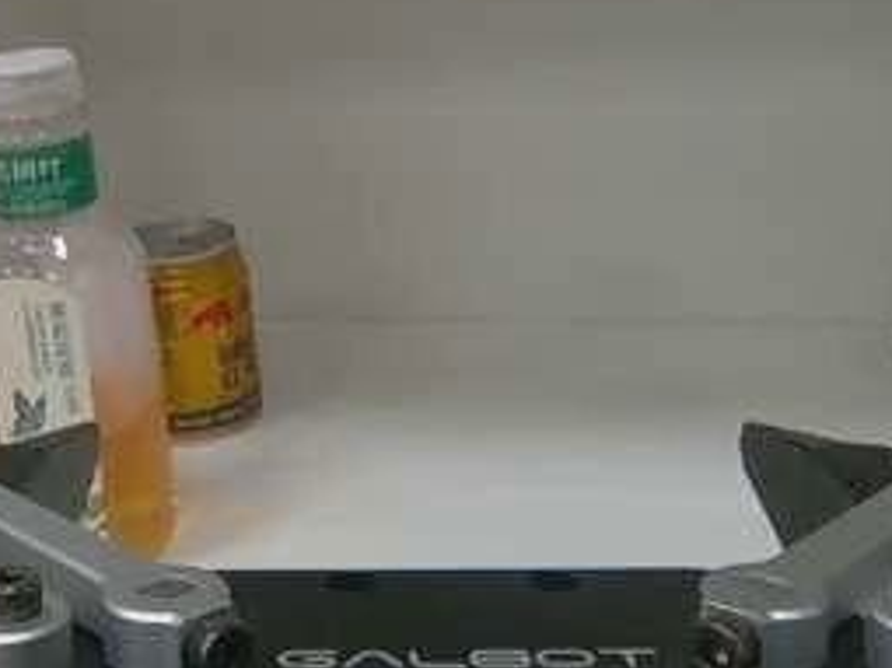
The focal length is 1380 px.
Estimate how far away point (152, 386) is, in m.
0.537
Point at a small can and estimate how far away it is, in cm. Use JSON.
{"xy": [201, 288], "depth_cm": 61.8}
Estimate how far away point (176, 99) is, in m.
0.753
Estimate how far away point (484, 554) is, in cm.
53.0
